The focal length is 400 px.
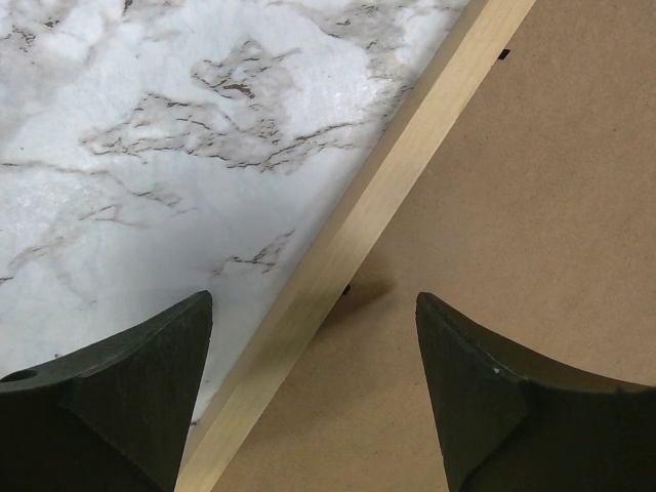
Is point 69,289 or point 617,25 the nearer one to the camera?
point 69,289

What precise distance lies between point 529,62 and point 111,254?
0.174m

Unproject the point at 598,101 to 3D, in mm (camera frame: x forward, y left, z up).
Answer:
(168, -113, 63)

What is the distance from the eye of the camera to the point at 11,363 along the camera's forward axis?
0.141m

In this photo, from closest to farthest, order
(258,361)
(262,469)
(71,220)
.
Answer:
1. (71,220)
2. (258,361)
3. (262,469)

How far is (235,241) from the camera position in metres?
0.151

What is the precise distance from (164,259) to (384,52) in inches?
4.34

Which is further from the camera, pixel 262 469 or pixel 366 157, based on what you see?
pixel 262 469

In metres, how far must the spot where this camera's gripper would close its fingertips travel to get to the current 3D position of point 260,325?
0.028

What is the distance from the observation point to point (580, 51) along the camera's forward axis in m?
0.161

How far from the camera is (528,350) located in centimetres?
9.2

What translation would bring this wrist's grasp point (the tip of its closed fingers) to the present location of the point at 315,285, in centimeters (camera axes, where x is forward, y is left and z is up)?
(0.2, -0.1, 0.6)

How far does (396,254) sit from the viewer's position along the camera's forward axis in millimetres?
166

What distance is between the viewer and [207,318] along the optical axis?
143 mm

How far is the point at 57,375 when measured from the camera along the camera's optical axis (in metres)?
0.073

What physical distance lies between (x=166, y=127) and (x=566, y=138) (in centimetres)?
15.9

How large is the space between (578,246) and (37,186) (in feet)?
0.718

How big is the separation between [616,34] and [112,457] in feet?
0.731

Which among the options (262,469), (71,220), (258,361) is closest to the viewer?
(71,220)

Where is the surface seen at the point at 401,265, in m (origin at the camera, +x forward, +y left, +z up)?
(0.168, -0.029, -0.006)

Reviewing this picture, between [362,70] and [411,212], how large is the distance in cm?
5.7

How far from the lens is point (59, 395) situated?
65 millimetres

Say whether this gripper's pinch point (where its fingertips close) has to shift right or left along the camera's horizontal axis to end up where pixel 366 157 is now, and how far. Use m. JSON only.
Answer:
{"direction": "right", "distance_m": 0.020}

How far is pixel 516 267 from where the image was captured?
0.181m

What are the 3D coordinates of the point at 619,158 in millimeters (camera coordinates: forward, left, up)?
(178, -129, 42)

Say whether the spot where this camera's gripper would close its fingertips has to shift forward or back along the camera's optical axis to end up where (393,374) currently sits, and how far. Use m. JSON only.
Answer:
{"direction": "forward", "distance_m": 0.033}
